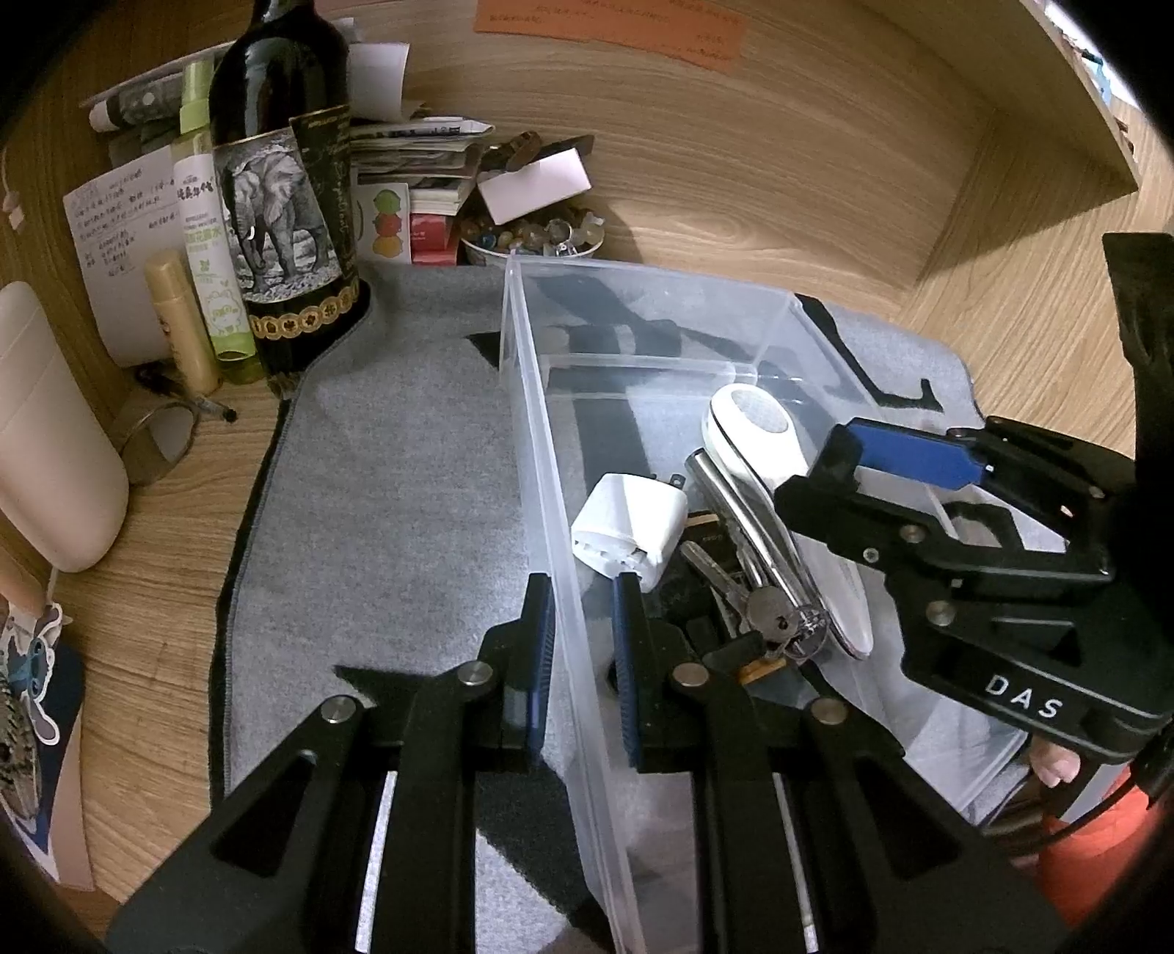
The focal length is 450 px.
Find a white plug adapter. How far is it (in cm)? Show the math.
Position in the image: (628, 525)
Endpoints: (604, 576), (652, 479)
Size in the image = sqrt((652 - 604)^2 + (576 - 479)^2) = 108 px
True size ≈ 4.1 cm
Depth = focal length * true size / size in the image = 450 * 4.1 / 108 = 17.1 cm
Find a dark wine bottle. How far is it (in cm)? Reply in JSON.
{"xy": [283, 184], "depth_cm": 13.0}
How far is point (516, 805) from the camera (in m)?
0.12
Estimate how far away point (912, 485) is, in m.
0.16
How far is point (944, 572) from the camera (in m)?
0.08
